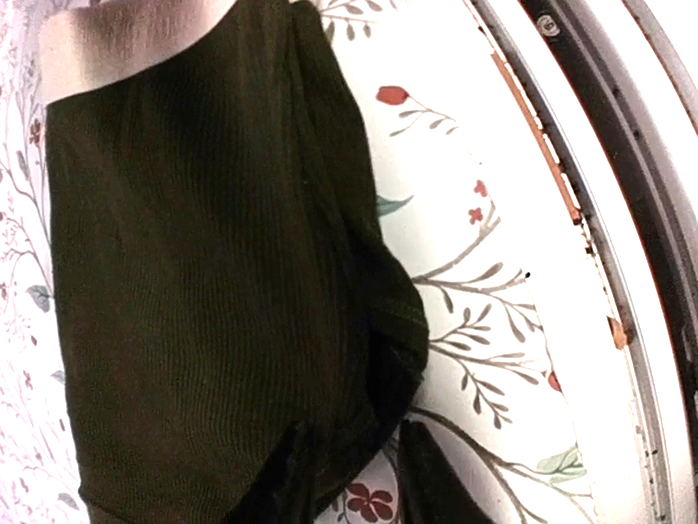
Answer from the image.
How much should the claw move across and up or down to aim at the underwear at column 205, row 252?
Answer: That's 4.3 centimetres left and 3.5 centimetres up.
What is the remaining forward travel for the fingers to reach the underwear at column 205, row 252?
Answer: Approximately 3.4 centimetres.
